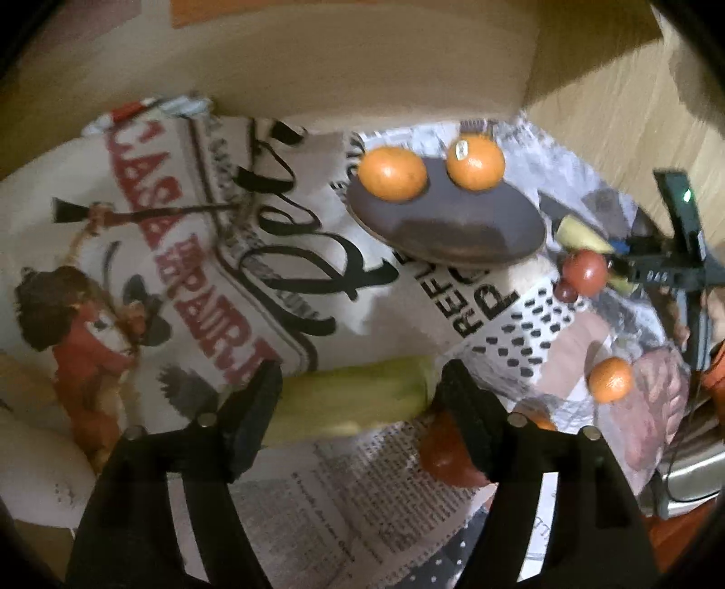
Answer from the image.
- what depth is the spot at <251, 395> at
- roughly 8.4 cm
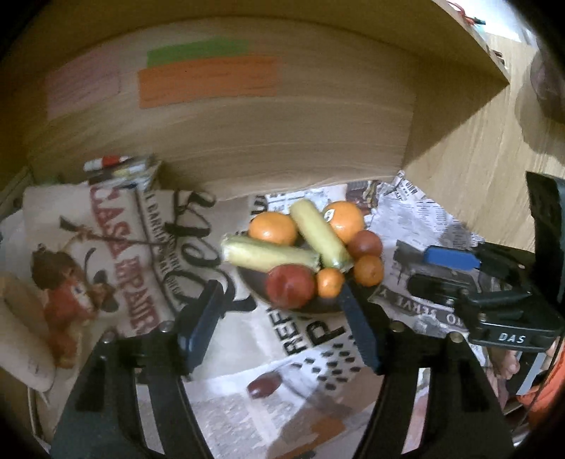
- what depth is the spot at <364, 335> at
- roughly 7.8 cm
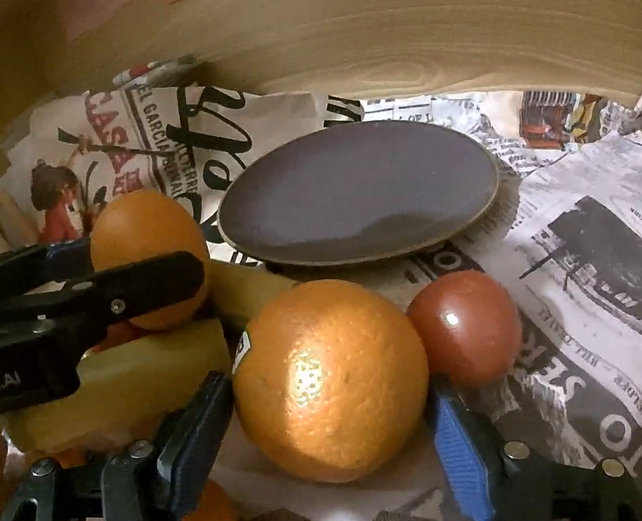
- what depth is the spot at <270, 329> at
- roughly 10.0 cm
